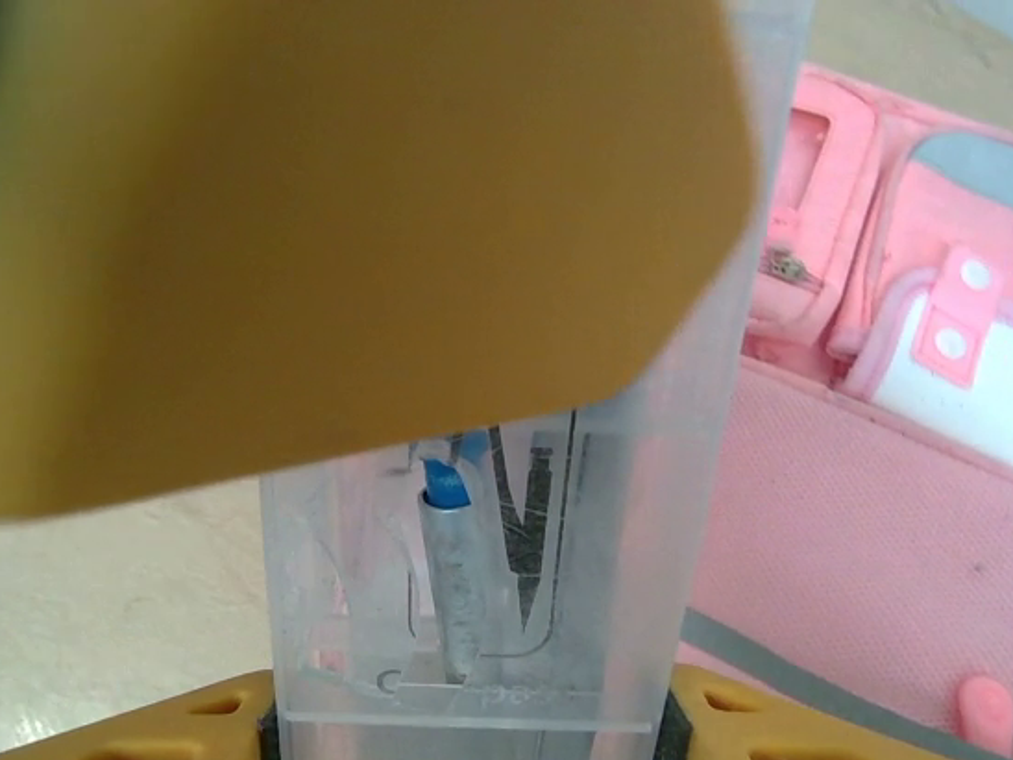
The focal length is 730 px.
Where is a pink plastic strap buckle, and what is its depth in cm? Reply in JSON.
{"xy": [965, 291], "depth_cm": 27.3}
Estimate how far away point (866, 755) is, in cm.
6.9
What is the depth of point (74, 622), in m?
0.293
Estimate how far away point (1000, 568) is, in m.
0.221
